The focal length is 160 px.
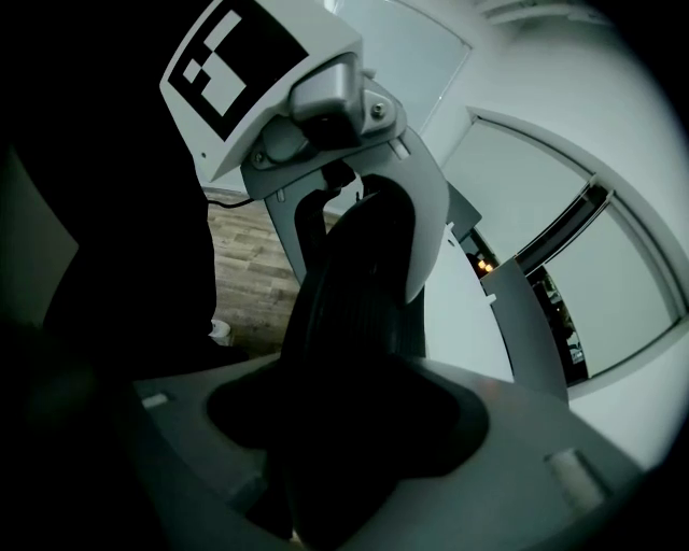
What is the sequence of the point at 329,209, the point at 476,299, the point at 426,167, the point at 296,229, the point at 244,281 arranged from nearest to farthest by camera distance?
the point at 426,167 → the point at 296,229 → the point at 476,299 → the point at 244,281 → the point at 329,209

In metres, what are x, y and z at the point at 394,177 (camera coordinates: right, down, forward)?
(0.025, -0.049, 0.073)

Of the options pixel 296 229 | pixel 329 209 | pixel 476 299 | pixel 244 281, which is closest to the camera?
pixel 296 229

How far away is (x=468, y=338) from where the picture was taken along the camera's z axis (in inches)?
21.54

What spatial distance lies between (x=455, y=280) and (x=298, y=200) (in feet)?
2.92

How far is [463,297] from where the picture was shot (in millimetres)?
689

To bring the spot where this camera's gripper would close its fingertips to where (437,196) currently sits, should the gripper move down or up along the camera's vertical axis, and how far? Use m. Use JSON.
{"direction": "up", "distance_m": 0.094}

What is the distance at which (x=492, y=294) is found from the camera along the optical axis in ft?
2.42

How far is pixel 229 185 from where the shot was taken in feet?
5.24

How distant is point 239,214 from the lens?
1485 mm

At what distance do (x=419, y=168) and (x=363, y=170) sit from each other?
0.03 metres

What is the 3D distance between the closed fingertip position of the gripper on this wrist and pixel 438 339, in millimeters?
542

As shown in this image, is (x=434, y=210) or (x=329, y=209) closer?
(x=434, y=210)

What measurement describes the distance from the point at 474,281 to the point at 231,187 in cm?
256.1

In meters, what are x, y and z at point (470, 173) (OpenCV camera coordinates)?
(1.140, -0.906, 1.115)

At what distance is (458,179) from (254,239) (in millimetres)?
2043

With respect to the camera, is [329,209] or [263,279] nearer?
[263,279]

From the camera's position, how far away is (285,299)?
1.19 meters

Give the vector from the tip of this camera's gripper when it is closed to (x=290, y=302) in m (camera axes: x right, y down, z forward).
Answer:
(-0.416, 0.174, 1.082)

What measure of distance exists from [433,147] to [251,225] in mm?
2056

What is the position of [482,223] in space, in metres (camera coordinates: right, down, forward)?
(1.077, -0.393, 1.018)

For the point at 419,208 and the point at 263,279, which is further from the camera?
the point at 263,279

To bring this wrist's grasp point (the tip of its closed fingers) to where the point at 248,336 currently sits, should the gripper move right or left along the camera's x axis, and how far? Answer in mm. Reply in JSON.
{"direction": "left", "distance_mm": 644}

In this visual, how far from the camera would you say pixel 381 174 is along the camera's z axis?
75 millimetres

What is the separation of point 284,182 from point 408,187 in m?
0.07

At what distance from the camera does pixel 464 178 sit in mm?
1189

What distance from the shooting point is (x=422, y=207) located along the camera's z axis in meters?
0.08
